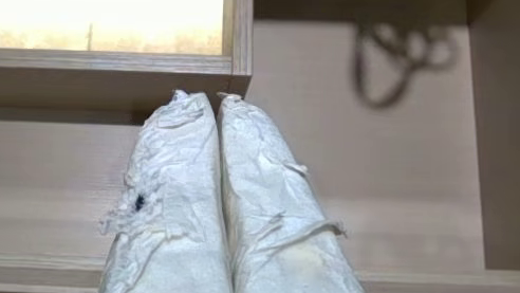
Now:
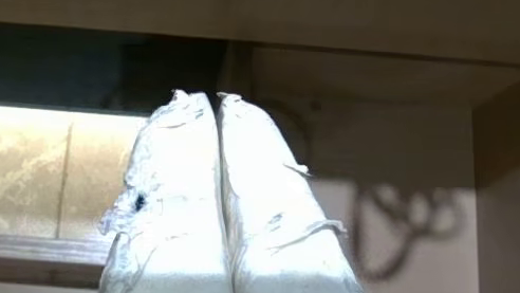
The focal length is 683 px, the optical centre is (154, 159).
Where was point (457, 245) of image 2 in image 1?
[453, 75]
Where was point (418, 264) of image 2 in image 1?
[416, 93]
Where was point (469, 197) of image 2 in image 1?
[463, 32]
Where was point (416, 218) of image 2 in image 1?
[414, 53]
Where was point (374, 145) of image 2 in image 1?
out of view
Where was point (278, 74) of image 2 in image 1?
out of view
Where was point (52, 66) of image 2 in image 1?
out of view
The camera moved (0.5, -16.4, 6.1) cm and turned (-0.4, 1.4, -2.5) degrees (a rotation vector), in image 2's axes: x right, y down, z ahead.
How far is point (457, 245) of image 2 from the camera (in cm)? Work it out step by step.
Match in image 1: (453, 75)
Lens distortion: small
Corrected for the turn = (453, 75) rotated by (0.4, -1.4, 2.5) degrees = (437, 84)
Parallax in y = 84 - 245 = -161 px
Pixels from centre = 84 - 159 = -75 px
Depth = (focal length * move down - pixels from centre * move ahead) / parallax = (683 * (-16.4) - (-75) * 6.1) / (-161) = (-11201.2 - (-457.5)) / (-161) = -10743.7 / (-161) = 66.7 cm
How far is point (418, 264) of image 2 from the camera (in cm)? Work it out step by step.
Match in image 1: (416, 93)
Lens distortion: small
Corrected for the turn = (416, 93) rotated by (0.4, -1.4, 2.5) degrees = (400, 100)
Parallax in y = 100 - 264 = -164 px
Pixels from centre = 100 - 159 = -59 px
Depth = (focal length * move down - pixels from centre * move ahead) / parallax = (683 * (-16.4) - (-59) * 6.1) / (-164) = (-11201.2 - (-359.9)) / (-164) = -10841.3 / (-164) = 66.1 cm
